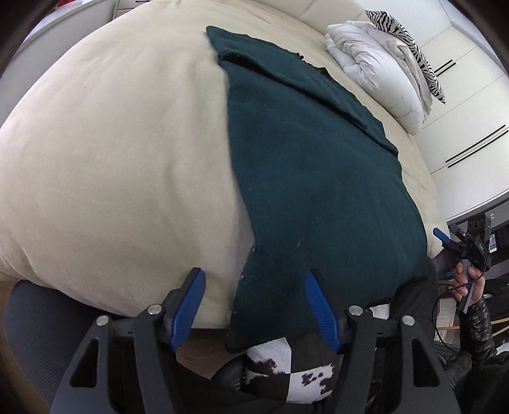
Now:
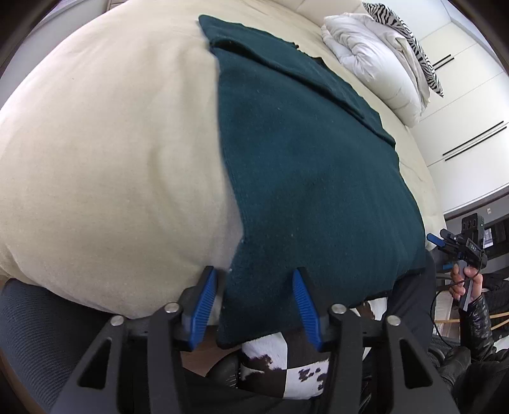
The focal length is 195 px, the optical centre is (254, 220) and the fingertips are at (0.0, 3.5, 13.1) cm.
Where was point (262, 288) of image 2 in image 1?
[270, 294]
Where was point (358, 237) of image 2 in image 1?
[360, 246]
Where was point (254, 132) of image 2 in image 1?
[262, 147]
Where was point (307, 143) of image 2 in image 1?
[312, 157]
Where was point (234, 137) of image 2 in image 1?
[244, 151]
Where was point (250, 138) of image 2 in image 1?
[259, 152]
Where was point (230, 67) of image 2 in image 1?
[239, 81]
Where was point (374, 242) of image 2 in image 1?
[375, 251]
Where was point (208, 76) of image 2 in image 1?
[218, 90]
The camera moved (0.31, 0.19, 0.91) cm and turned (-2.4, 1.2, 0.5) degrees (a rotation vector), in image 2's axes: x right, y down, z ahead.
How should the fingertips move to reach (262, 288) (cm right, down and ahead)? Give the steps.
Same point in image 1: (270, 294)
Lens distortion: small
Corrected for the turn = (270, 294) rotated by (2.4, -1.2, -0.5) degrees = (266, 285)
Shift in x = 266 − 262 = 4 px, too small to triangulate
Estimated depth ≈ 11.5 cm
Right of the camera ≈ 0.4 cm
Down from the camera ≈ 4.2 cm
Offset = (right, down, depth) − fingertips = (0.4, 4.2, 11.5) − (0.0, 3.5, 13.1) = (0.4, 0.7, -1.6) cm
Would the fingertips close on that exact spot? yes
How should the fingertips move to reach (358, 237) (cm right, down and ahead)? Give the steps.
Same point in image 1: (360, 246)
Lens distortion: too large to triangulate
Estimated depth ≈ 17.5 cm
Right of the camera ≈ 10.4 cm
Down from the camera ≈ 1.8 cm
Offset = (right, down, depth) − fingertips = (10.4, 1.8, 17.5) − (0.0, 3.5, 13.1) = (10.4, -1.7, 4.4) cm
Would the fingertips close on that exact spot? no
